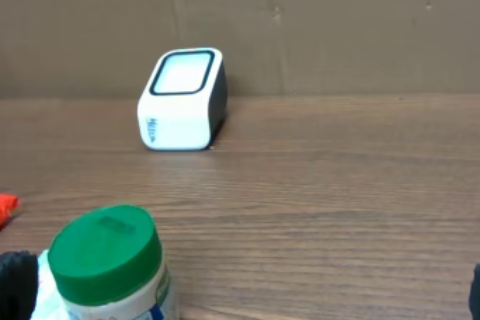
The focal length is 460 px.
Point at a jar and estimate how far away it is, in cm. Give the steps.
Position in the image: (105, 254)
Edge pixels: (67, 304), (168, 270)
Size in the image = √((168 - 67)² + (304 - 270)²) = 107 px
Physical size ≈ 6.0 cm
Depth = focal length × physical size / size in the image = 460 × 6.0 / 107 = 25.8 cm
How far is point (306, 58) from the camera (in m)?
0.623
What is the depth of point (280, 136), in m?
0.542
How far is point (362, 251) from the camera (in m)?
0.355
